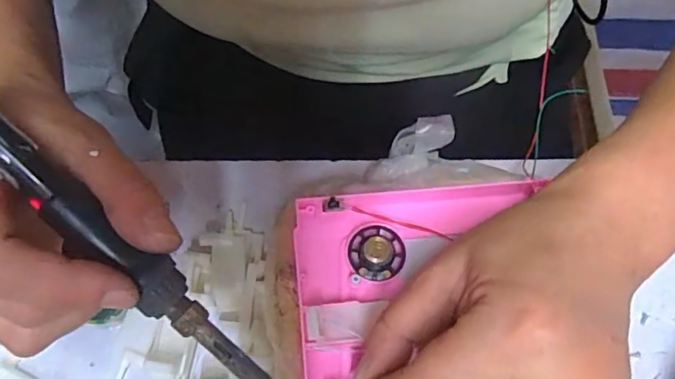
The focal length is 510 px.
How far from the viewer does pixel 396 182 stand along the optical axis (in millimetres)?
276

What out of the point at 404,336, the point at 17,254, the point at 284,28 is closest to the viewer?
the point at 17,254

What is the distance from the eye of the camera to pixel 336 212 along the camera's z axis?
257mm

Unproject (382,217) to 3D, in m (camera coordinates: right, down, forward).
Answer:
(0.023, 0.015, 0.262)

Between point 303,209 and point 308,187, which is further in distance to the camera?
point 308,187

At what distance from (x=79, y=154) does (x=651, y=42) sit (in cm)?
110.0

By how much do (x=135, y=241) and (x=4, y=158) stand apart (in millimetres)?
50

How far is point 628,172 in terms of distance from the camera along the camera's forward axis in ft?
0.682

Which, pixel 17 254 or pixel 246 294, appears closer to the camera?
pixel 17 254

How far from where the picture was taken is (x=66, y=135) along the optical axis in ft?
0.630

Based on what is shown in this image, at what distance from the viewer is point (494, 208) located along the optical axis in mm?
265

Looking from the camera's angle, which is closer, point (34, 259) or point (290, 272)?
point (34, 259)

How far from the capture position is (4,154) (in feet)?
0.557

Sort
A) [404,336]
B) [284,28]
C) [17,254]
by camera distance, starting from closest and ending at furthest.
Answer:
[17,254], [404,336], [284,28]

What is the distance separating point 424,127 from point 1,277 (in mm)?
200

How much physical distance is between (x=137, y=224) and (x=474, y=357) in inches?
4.73

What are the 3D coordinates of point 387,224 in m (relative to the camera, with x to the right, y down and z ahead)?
(0.025, 0.019, 0.261)

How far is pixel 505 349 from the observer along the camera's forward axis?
0.158 m

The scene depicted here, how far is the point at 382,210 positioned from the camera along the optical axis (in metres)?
0.263

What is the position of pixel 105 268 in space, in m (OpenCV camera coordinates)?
(-0.076, 0.026, 0.164)

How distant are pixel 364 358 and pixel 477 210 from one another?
0.106 meters

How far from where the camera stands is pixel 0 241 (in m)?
0.150
